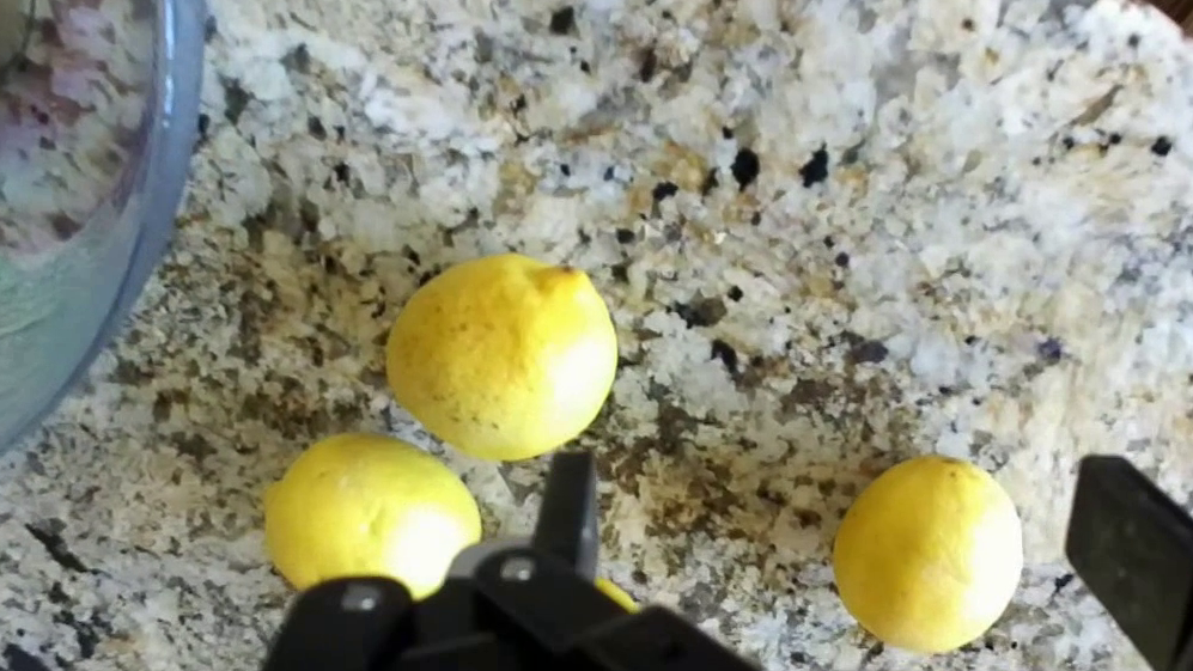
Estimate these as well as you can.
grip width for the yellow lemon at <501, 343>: 6.5 centimetres.
